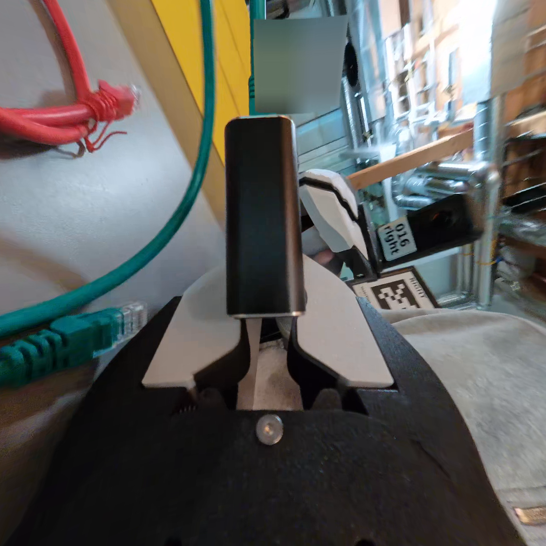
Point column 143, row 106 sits 17.8 cm from the camera.
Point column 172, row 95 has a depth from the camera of 24.3 cm.
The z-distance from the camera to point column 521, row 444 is 19.1 cm.
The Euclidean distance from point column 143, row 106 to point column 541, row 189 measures 382.5 cm.
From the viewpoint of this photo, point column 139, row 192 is 14.0 cm away.
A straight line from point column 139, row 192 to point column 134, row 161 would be 2.3 cm long.
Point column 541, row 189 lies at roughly 245.7 cm from the camera.
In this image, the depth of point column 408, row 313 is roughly 37.1 cm.
